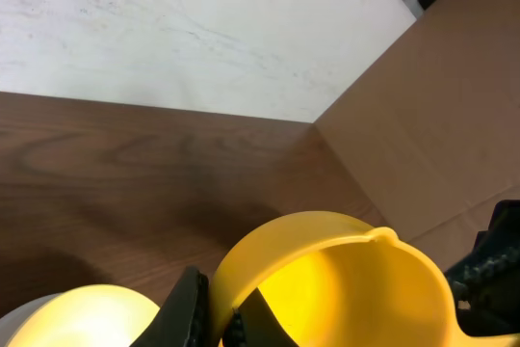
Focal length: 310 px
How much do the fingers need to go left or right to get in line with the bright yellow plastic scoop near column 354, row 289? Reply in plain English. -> Relative to the jaws, the side-to-side position of the bright yellow plastic scoop near column 354, row 289 is 1.8 in right.
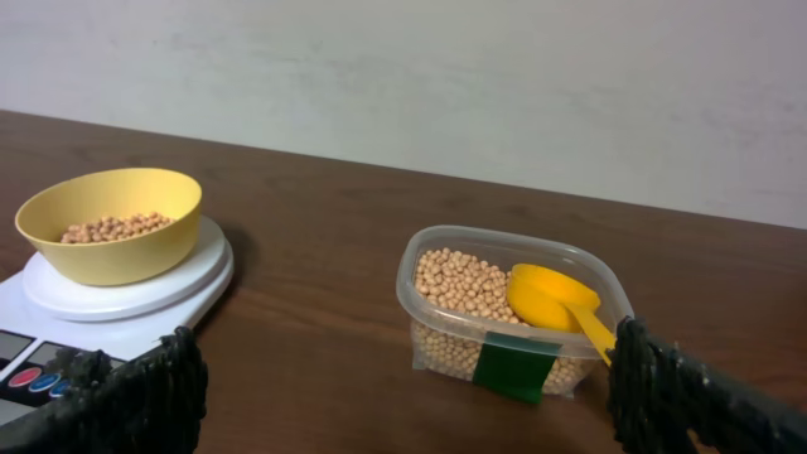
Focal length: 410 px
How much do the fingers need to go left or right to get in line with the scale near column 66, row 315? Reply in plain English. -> Relative to the jaws, the side-to-side position of the scale near column 66, row 315 is 9.2 in left.
